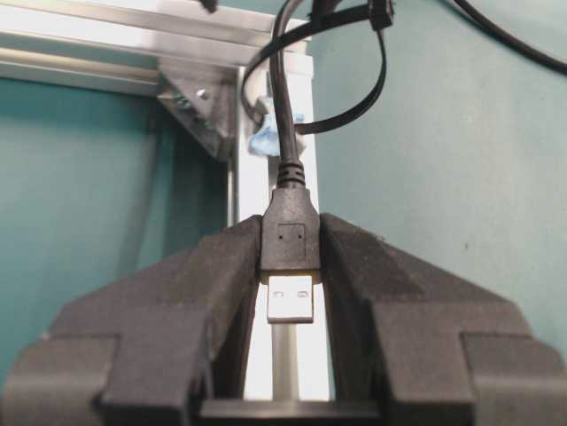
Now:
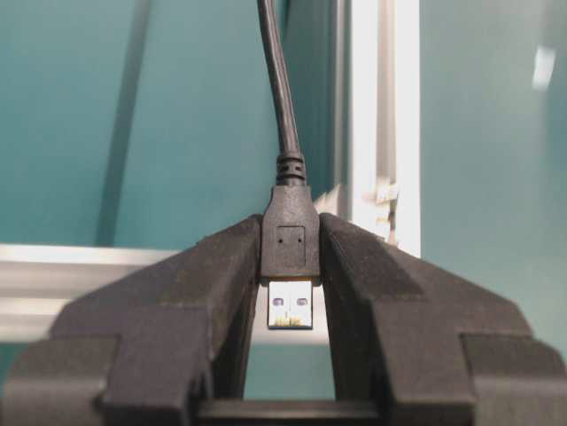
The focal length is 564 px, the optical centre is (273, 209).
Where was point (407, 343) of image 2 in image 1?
on the gripper
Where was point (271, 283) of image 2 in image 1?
moved
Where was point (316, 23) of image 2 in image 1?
out of view
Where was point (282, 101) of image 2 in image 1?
moved
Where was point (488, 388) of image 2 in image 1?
on the gripper
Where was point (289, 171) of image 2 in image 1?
moved
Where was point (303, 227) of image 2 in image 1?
moved
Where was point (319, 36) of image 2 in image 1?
out of view
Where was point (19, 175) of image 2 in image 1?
out of view
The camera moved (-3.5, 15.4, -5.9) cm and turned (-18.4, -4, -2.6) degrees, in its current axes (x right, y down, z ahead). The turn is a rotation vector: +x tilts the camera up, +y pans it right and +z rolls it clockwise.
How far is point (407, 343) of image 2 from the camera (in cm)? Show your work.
Same point in image 1: it moves with the camera, so can't triangulate
Depth ≈ 7.3 cm
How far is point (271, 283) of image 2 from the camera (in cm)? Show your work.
Same point in image 1: it moved, so can't triangulate
Depth ≈ 13.1 cm
